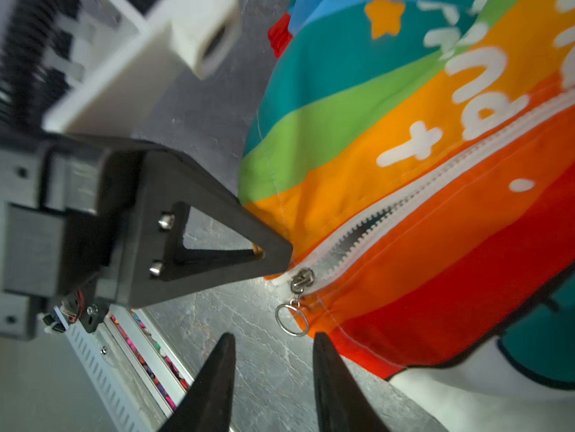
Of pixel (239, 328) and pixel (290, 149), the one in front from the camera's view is pixel (290, 149).
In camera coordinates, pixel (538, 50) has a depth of 119 mm.
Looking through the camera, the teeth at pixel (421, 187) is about 132 mm away.
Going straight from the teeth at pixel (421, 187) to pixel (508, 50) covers 70 mm.
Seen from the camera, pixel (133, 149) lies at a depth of 85 mm.
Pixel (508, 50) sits 119 mm from the camera.
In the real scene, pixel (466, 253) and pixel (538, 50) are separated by 96 mm, point to point.
